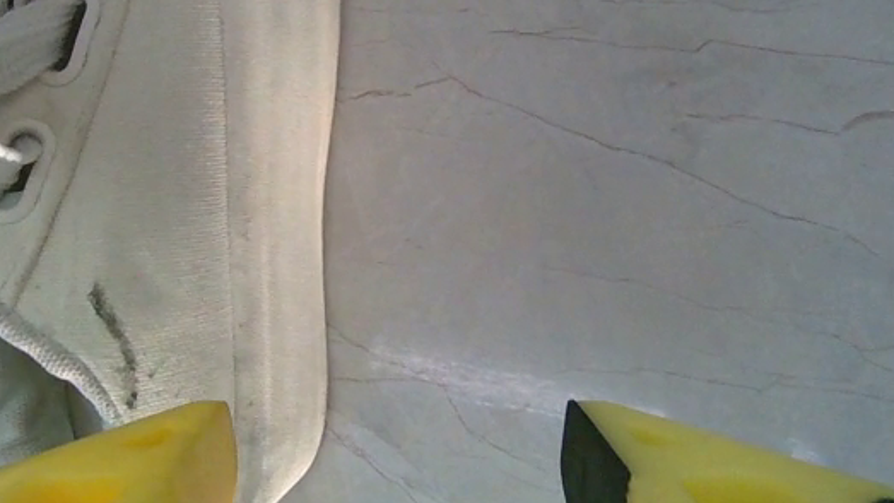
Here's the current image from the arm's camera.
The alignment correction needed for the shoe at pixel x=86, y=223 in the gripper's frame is 6.6 cm left and 0.2 cm up.
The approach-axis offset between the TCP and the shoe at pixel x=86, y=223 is 5.6 cm.
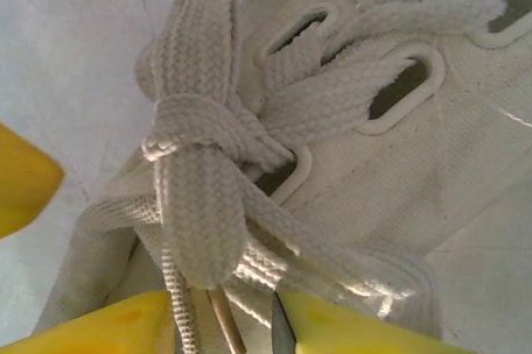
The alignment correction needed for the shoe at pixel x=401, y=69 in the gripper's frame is 3.8 cm right and 4.4 cm up.
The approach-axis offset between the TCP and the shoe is 2.6 cm.
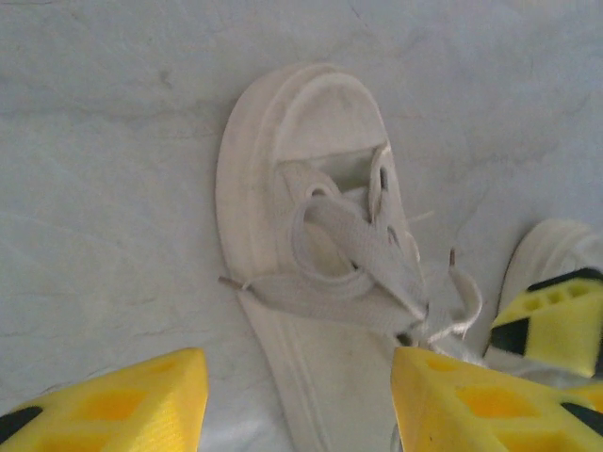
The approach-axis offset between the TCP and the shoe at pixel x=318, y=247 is 7.7 cm.
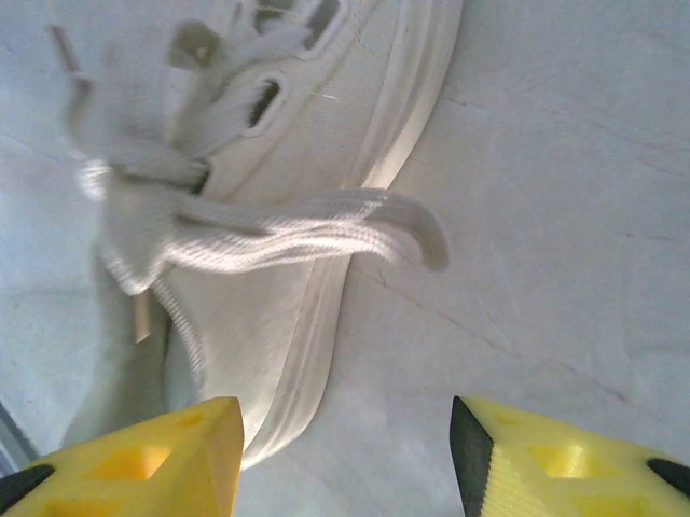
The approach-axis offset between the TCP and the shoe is 5.4 cm.
